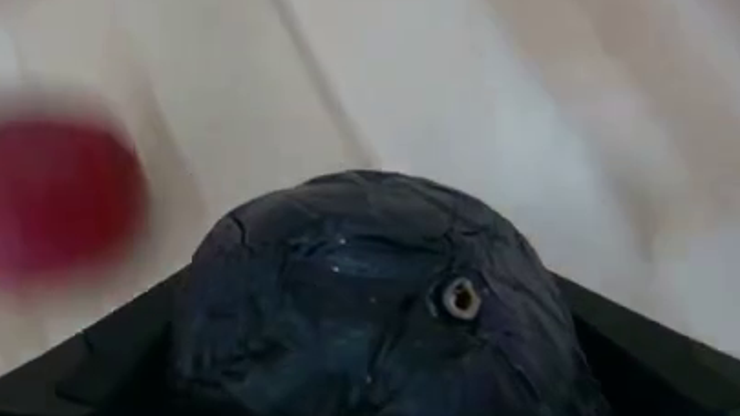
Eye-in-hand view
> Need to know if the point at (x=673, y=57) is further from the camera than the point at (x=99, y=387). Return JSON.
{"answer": true}
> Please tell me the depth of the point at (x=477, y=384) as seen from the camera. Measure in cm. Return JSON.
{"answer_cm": 6.6}
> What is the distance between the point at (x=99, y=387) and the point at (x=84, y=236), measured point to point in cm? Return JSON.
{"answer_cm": 7.5}
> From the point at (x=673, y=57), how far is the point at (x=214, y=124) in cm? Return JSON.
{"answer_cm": 11.2}
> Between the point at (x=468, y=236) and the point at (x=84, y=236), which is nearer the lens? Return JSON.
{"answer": "point at (x=468, y=236)"}
